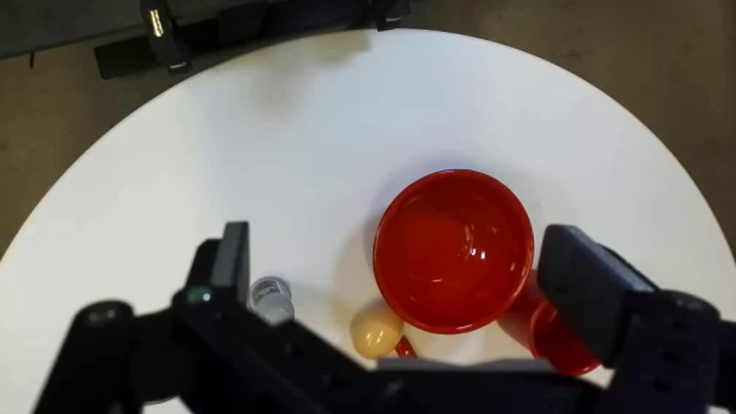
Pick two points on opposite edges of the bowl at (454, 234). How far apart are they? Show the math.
True size: about 16.3 cm
Edges: (452, 170), (452, 333)
Apparent size = 333 - 170 = 163 px
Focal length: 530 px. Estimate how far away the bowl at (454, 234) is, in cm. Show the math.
Depth = focal length * true size / apparent size = 530 * 16.3 / 163 = 53.0 cm
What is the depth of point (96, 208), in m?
0.540
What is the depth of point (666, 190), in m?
0.597
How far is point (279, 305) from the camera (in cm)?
50.5
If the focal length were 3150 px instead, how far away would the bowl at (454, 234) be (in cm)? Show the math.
Depth = focal length * true size / apparent size = 3150 * 16.3 / 163 = 315.0 cm
